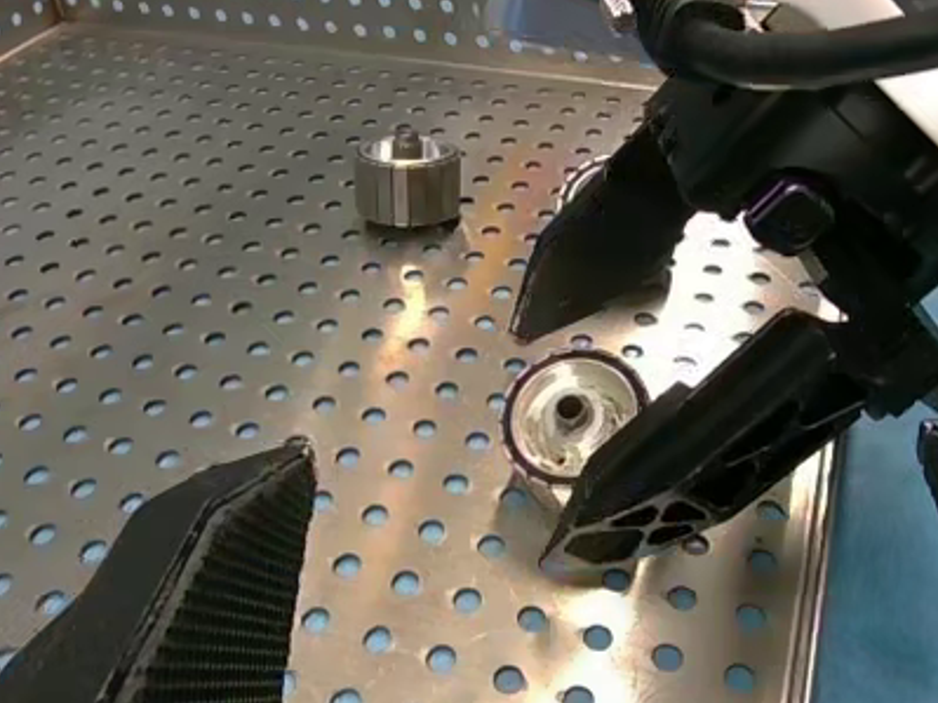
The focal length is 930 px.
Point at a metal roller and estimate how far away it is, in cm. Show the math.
Position in the image: (403, 168)
Opposite edges: (356, 176), (459, 176)
Size in the image = 459 - 356 = 103 px
True size ≈ 3.3 cm
Distance = focal length × true size / size in the image = 930 × 3.3 / 103 = 29.8 cm
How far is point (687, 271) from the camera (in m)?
0.280
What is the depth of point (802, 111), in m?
0.154
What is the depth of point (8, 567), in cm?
21.0
